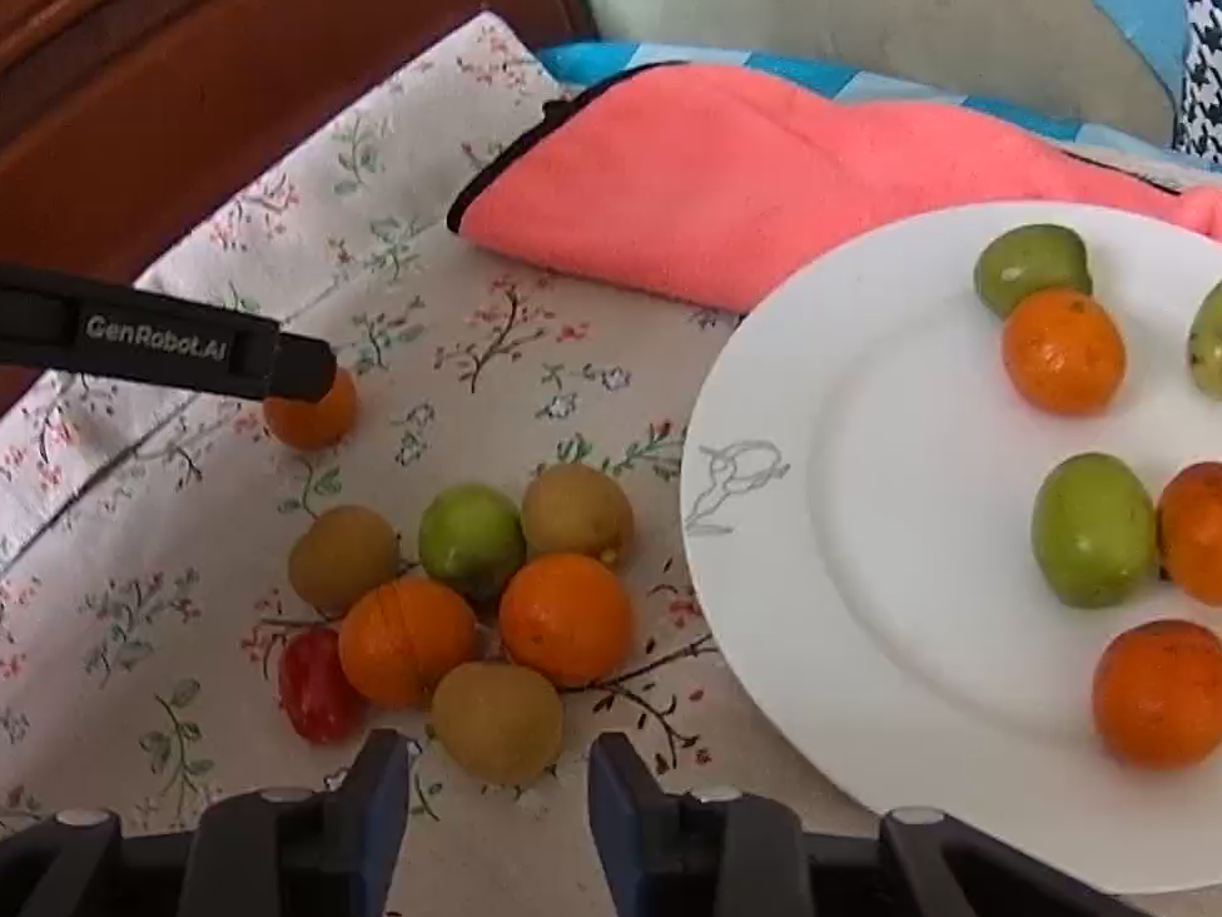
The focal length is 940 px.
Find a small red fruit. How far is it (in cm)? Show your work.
Pixel: (316, 685)
Endpoints: (293, 635), (340, 744)
Apparent size = √((340 - 293)² + (744 - 635)²) = 119 px
True size ≈ 3.0 cm
Distance from the camera = focal length · true size / apparent size = 940 · 3.0 / 119 = 23.7 cm
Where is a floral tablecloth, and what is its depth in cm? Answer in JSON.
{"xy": [103, 595], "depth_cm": 30.1}
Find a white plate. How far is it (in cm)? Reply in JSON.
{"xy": [754, 570], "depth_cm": 20.4}
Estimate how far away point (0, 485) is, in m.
0.339
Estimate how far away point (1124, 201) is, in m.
0.237
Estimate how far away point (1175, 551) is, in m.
0.159
